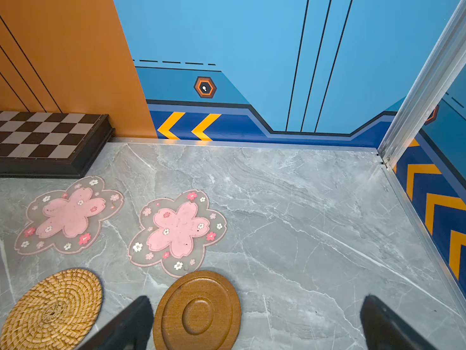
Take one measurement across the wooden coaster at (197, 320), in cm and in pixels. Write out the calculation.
Actual size ≈ 10.9 cm
Opposite edges: (159, 303), (235, 341)
Size in pixels = √((235 - 159)² + (341 - 303)²) = 85 px
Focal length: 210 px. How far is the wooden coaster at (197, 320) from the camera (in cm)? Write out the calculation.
Depth = focal length × actual size / size in pixels = 210 × 10.9 / 85 = 26.9 cm
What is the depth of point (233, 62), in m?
0.42
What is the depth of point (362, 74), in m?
0.44
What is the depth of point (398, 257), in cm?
35.1
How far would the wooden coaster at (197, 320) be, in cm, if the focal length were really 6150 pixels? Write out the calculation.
Depth = focal length × actual size / size in pixels = 6150 × 10.9 / 85 = 788.6 cm
